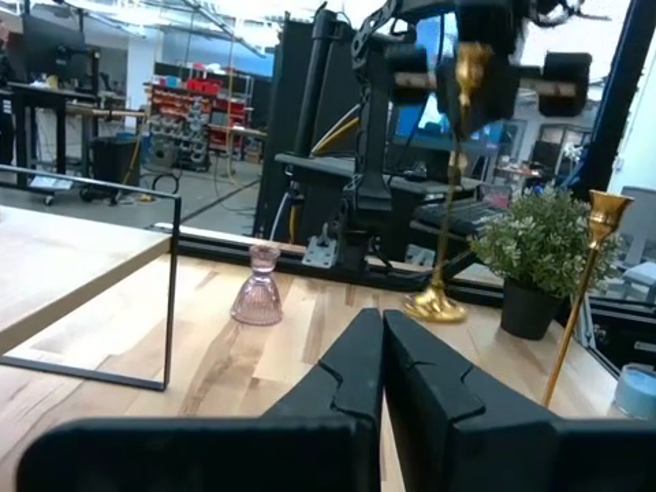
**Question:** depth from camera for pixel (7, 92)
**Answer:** about 3.46 m

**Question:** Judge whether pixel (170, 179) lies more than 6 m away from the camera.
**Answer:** no

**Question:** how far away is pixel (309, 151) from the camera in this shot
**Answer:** about 1.32 m

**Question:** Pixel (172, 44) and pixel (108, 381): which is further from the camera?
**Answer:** pixel (172, 44)

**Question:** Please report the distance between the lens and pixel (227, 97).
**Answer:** about 4.31 m

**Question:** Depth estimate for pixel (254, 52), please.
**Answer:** about 4.21 m

